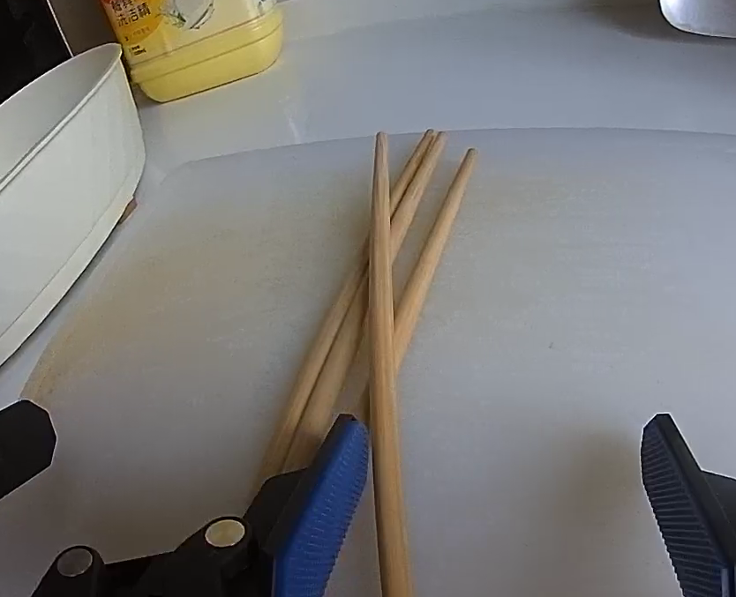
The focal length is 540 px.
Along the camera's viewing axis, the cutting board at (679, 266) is 14.5 centimeters out.
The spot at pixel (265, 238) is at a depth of 21.6 centimeters.
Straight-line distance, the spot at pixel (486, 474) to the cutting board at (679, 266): 8.7 centimeters.
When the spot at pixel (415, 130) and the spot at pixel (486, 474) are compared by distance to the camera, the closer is the spot at pixel (486, 474).
